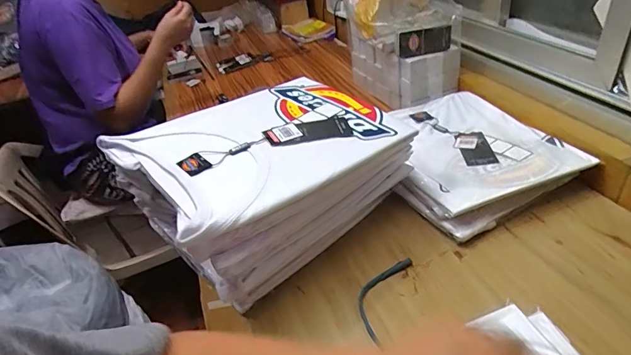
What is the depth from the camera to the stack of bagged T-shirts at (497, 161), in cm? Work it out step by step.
Opposite edges: (390, 113), (599, 162)
Real span parallel to the image plane ≈ 37.7 cm
Apparent span = √((599 − 390)² + (162 − 113)²) = 215 px
Focal length ≈ 400 px
Distance from the camera = focal length × real span / apparent span = 400 × 37.7 / 215 = 70.1 cm
